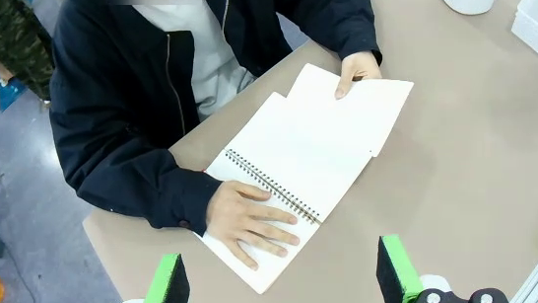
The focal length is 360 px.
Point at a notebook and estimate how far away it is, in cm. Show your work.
Position in the image: (279, 176)
Endpoints: (251, 118), (343, 195)
Apparent size = √((343 − 251)² + (195 − 118)²) = 120 px
Physical size ≈ 20.7 cm
Distance = focal length × physical size / apparent size = 360 × 20.7 / 120 = 62.1 cm
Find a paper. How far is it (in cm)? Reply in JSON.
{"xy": [360, 105], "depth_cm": 53.6}
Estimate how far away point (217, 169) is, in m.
0.604
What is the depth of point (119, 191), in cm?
54.5
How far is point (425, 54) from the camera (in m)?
0.613
